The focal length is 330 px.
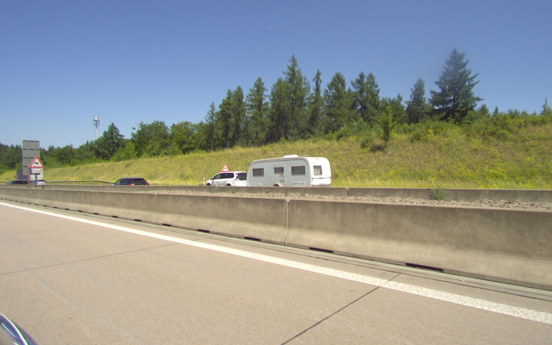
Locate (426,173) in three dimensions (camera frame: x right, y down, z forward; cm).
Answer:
(1286, 6, 2756)

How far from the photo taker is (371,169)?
105 ft

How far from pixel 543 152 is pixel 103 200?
29490mm

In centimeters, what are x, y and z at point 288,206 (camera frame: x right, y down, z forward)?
(28, 73, 727)

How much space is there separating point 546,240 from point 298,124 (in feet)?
251

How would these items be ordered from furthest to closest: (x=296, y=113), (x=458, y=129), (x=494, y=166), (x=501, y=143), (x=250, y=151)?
(x=296, y=113), (x=250, y=151), (x=458, y=129), (x=501, y=143), (x=494, y=166)

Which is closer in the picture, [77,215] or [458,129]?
[77,215]

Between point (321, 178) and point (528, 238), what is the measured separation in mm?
16527

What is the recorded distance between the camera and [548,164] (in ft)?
75.5

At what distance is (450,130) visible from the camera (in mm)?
32355

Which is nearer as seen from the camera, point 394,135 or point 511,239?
point 511,239

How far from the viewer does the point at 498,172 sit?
23.6 m

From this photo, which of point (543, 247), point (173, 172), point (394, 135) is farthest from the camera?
point (173, 172)

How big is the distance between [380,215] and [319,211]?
1.32 meters

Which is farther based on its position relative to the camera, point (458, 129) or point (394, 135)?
point (394, 135)

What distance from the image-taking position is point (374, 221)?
5.92 m

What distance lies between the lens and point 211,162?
2094 inches

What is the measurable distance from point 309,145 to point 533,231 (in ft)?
127

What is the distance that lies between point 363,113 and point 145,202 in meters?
74.2

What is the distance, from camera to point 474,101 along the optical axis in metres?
60.2

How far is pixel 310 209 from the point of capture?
681 cm

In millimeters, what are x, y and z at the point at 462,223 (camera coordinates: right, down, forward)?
(2880, 770, 4975)

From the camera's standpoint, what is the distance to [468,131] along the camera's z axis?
30519 mm
